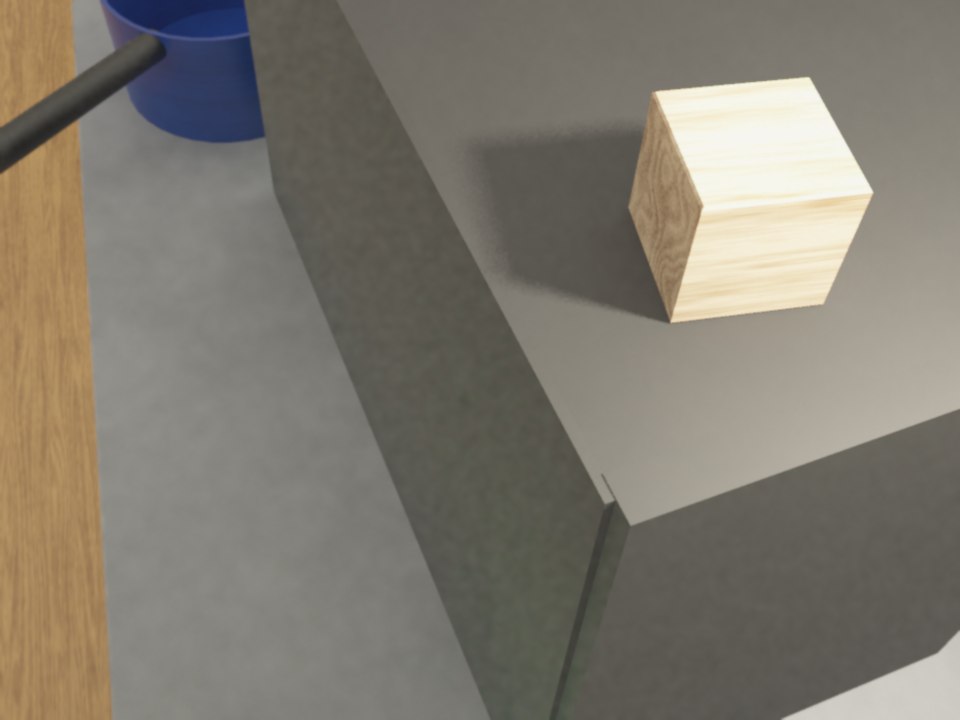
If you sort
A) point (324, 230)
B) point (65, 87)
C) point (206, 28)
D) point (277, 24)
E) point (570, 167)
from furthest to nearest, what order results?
point (206, 28)
point (65, 87)
point (324, 230)
point (277, 24)
point (570, 167)

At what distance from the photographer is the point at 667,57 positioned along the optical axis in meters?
0.429

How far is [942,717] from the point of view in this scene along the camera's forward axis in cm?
58.9

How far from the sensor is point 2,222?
1.942 m

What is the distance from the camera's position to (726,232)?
1.041 ft

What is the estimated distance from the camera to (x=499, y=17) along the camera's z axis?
1.443ft

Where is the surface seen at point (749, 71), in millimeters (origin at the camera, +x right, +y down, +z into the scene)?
(104, -111, 426)

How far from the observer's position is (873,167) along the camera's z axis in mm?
396

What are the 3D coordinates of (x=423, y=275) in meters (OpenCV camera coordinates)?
(-0.022, -0.033, 0.436)

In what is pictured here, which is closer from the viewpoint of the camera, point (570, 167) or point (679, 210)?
point (679, 210)

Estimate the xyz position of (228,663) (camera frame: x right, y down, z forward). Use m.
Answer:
(-0.135, 0.163, 0.592)

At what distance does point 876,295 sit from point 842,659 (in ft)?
0.798

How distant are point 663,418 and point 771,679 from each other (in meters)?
0.236

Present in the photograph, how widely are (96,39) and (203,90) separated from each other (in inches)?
6.82

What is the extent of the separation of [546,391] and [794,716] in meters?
0.346

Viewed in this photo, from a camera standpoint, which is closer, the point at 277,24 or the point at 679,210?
the point at 679,210

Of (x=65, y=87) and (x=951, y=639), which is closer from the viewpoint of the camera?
(x=951, y=639)

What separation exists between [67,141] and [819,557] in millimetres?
1963

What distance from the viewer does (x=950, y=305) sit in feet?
1.173

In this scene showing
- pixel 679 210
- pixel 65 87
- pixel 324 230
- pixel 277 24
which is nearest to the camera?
pixel 679 210

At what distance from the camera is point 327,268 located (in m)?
0.667

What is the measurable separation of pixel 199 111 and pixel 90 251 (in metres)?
0.133

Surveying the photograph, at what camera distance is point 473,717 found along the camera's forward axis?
1.901ft
